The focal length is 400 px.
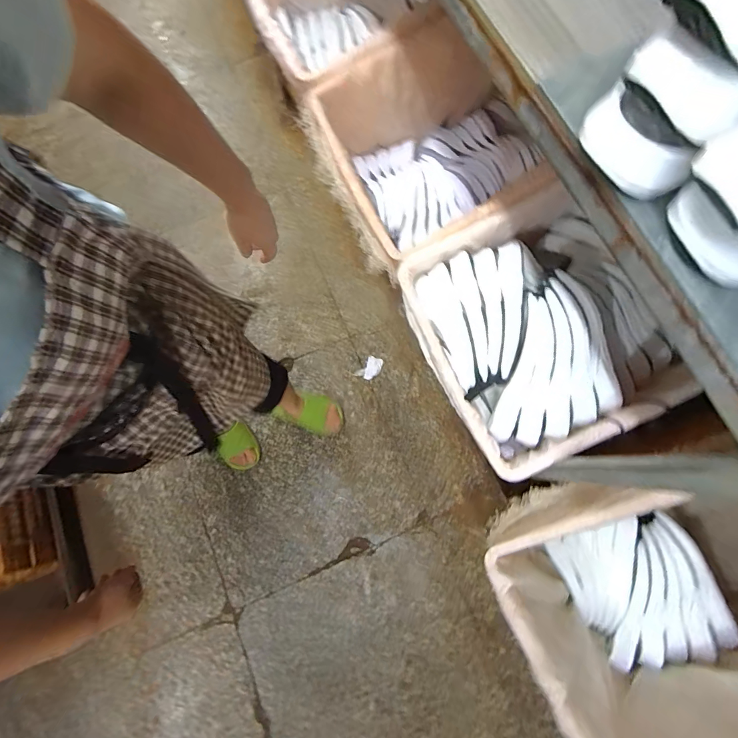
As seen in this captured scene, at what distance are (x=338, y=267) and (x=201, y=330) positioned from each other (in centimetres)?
88.1

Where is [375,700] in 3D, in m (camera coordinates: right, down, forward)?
(0.017, 0.894, 1.070)

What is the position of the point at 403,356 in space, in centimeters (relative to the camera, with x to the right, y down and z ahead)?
(11.1, -4.0, 128.7)

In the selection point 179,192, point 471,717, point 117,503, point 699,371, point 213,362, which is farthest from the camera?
point 179,192

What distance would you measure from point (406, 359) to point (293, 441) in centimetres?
44.0

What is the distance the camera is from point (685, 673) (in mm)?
758

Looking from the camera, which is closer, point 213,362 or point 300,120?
point 213,362

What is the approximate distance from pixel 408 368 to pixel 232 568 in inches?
31.12

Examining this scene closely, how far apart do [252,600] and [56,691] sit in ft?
1.911

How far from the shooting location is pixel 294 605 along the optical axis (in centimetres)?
112.2

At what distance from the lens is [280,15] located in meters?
1.146

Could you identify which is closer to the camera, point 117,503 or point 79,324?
point 79,324

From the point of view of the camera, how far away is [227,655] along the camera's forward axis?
1.098 meters

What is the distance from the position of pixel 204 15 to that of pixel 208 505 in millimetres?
2098

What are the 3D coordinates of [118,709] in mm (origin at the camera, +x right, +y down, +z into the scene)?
(-674, 915, 1066)

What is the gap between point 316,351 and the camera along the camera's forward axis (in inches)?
50.99

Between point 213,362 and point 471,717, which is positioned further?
point 471,717

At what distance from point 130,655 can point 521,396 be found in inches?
49.65

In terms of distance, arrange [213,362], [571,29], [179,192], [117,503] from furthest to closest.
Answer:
[179,192] → [117,503] → [213,362] → [571,29]

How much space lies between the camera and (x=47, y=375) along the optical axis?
8.50 inches

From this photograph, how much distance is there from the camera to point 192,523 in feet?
3.864

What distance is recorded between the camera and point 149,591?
1.129m

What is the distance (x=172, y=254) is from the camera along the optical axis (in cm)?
51.5
